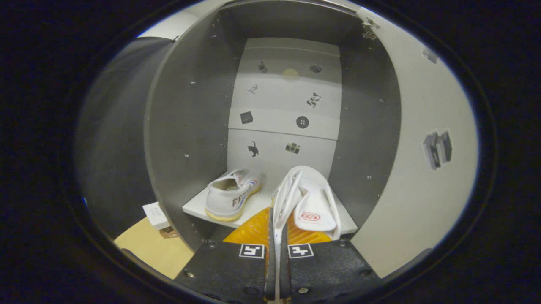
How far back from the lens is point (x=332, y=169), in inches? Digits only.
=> 16.1
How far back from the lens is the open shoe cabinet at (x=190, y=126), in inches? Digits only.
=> 9.3
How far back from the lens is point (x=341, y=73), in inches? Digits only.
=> 13.7
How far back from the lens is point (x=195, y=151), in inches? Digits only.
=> 10.6
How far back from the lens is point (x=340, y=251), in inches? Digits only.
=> 2.3
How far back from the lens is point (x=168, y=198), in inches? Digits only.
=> 7.3
